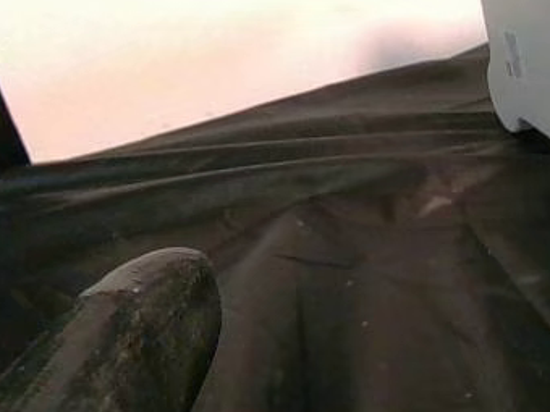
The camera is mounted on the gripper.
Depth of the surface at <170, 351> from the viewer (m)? 0.084m
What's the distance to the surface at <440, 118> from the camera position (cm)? 47.1cm
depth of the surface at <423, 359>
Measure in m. 0.247m
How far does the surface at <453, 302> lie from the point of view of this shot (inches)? 10.8in
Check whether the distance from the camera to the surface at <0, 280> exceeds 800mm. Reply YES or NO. NO
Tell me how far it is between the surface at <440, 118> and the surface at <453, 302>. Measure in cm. 22.8cm
